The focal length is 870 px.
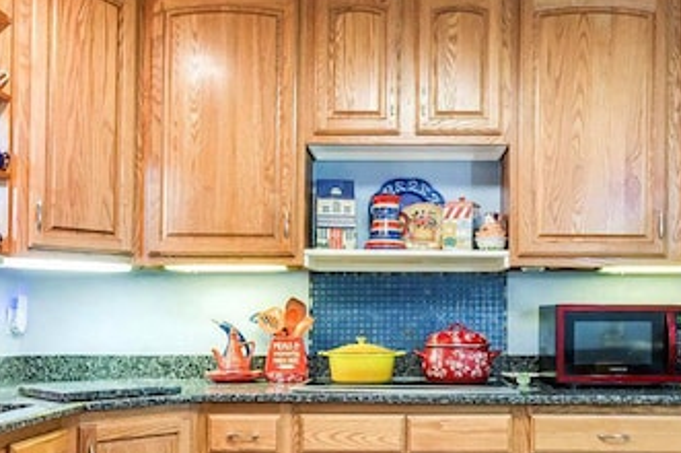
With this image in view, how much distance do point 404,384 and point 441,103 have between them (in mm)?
995

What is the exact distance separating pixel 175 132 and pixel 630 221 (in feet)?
5.28

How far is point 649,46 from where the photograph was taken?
3.00 meters

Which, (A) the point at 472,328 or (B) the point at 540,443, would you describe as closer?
(B) the point at 540,443

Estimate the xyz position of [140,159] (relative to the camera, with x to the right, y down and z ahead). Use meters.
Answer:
(-0.68, -0.22, 3.13)

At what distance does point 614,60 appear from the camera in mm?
3003

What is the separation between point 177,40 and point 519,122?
122 cm

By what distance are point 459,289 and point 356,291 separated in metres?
0.40

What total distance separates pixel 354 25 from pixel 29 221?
1.26 metres

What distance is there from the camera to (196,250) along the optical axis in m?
3.09

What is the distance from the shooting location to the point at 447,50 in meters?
3.07

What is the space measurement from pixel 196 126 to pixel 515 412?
1.47 metres

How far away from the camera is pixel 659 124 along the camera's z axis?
2.97 meters

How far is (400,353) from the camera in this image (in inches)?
123

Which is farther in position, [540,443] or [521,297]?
[521,297]

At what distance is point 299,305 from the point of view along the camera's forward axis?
10.7 ft

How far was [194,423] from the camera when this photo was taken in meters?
2.80

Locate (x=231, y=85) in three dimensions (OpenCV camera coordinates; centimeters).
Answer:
(-37, -48, 313)

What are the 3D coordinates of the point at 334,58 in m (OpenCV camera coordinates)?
(-0.01, -0.58, 3.11)

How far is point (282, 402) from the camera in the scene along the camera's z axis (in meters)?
2.77

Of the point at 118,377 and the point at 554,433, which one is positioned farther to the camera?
the point at 118,377
